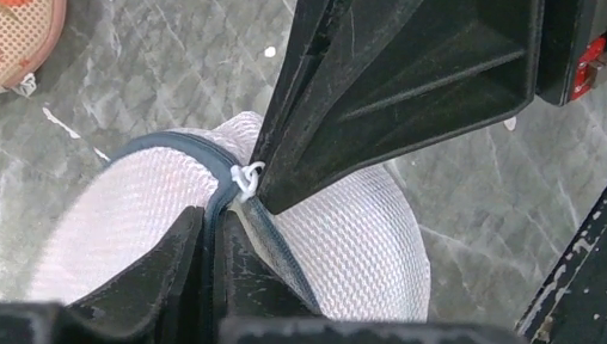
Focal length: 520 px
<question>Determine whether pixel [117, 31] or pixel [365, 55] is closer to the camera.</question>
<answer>pixel [365, 55]</answer>
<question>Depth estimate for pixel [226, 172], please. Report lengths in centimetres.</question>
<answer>about 14.9 cm</answer>
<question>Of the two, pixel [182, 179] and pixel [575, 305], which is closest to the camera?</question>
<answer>pixel [182, 179]</answer>
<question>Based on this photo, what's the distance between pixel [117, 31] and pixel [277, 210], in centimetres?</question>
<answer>about 22.5 cm</answer>
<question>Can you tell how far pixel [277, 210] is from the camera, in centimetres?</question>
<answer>about 15.3 cm</answer>
